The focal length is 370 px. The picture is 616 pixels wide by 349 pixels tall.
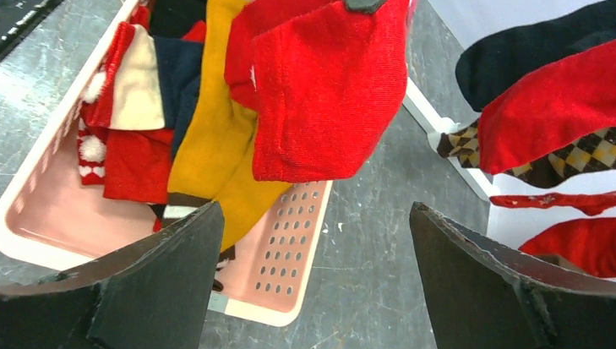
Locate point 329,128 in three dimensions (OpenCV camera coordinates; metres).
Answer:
(0.010, -0.020, 0.158)

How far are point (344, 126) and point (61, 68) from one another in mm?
259

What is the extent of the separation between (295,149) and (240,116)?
0.604 ft

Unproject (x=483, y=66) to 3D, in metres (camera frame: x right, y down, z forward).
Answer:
(0.203, -0.125, 0.410)

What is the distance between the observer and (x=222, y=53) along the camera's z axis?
1.078 ft

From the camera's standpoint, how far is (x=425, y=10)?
0.68m

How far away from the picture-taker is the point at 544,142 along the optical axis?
0.27 m

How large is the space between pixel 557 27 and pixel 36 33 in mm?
470

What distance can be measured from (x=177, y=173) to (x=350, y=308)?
10.66 inches

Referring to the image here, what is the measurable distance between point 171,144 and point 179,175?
0.03 metres

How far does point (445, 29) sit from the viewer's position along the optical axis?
2.348ft

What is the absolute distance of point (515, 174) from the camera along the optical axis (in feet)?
1.71

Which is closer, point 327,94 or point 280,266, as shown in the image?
point 327,94

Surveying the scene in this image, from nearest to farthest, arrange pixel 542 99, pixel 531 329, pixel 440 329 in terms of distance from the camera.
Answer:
pixel 531 329
pixel 440 329
pixel 542 99

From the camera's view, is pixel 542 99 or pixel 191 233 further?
pixel 542 99

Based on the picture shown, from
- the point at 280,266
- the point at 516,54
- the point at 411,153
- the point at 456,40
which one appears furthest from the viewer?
the point at 456,40

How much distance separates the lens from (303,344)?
395 mm

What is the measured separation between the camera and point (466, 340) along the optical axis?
0.303 ft

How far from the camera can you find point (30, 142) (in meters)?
0.27

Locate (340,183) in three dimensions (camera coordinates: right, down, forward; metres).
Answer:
(0.042, 0.012, 0.468)

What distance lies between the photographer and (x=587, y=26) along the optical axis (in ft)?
1.09

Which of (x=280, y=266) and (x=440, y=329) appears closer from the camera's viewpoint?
(x=440, y=329)

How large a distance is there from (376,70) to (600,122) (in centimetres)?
18.8
